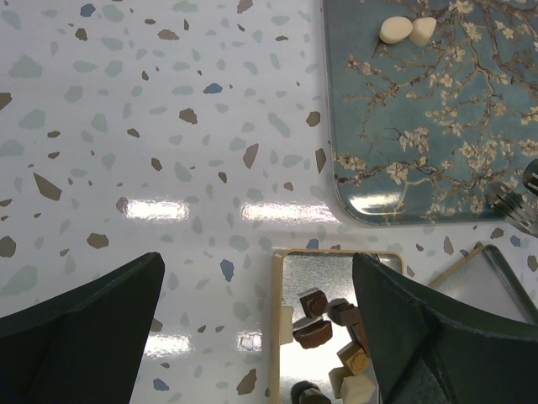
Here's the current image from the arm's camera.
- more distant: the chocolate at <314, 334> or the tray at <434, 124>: The tray.
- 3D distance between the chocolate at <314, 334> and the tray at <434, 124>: 26 centimeters.
